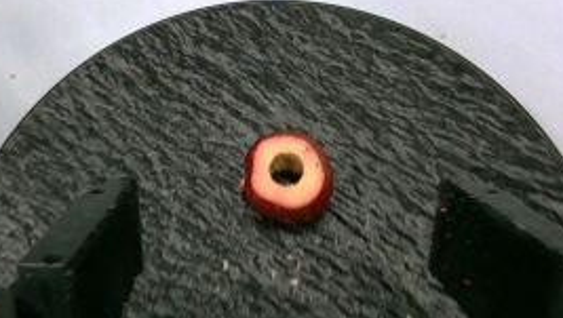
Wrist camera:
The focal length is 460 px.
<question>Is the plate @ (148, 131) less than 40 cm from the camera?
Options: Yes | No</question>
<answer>Yes</answer>
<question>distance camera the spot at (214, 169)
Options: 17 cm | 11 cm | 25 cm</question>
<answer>17 cm</answer>
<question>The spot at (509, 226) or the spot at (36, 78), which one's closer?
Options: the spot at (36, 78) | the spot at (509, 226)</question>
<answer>the spot at (509, 226)</answer>
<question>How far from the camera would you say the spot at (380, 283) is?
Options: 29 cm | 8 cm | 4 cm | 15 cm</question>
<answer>15 cm</answer>
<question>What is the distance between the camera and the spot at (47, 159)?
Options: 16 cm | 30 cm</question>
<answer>16 cm</answer>
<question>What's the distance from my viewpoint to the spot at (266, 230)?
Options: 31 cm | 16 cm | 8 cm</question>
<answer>16 cm</answer>
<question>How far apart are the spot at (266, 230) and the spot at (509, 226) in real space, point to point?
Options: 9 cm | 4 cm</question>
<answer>9 cm</answer>
